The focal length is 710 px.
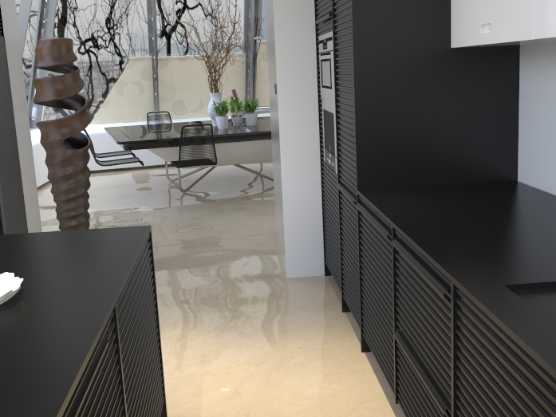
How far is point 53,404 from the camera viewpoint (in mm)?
1348

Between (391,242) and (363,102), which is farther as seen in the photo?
(363,102)

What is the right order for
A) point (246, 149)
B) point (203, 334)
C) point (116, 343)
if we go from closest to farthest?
point (116, 343) → point (203, 334) → point (246, 149)

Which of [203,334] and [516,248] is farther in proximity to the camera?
[203,334]

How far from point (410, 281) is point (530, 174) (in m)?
1.18

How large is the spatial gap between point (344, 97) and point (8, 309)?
232 centimetres

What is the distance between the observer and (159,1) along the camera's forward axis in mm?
10842

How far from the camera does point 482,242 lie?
7.77 ft

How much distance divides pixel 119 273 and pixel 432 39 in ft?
6.48

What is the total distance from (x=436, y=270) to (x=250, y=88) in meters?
9.71

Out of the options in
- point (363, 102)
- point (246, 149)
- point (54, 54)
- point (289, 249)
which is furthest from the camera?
point (246, 149)

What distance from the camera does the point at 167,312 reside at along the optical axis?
4435 mm

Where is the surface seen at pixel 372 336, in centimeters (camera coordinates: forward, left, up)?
(340, -45, -61)

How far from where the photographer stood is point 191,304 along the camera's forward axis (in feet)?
14.9

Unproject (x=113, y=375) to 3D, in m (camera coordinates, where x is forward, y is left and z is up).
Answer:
(1.91, 0.44, -0.45)

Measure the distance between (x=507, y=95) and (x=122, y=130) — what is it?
264 inches

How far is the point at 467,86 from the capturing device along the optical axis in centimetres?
343

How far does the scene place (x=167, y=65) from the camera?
1125cm

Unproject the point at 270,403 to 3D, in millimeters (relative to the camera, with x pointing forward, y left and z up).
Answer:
(3158, 35, -868)

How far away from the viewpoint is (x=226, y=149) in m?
8.48

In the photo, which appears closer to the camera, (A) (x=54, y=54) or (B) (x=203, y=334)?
(B) (x=203, y=334)

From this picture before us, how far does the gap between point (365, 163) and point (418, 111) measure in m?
0.36

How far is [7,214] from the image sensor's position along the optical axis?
212 inches
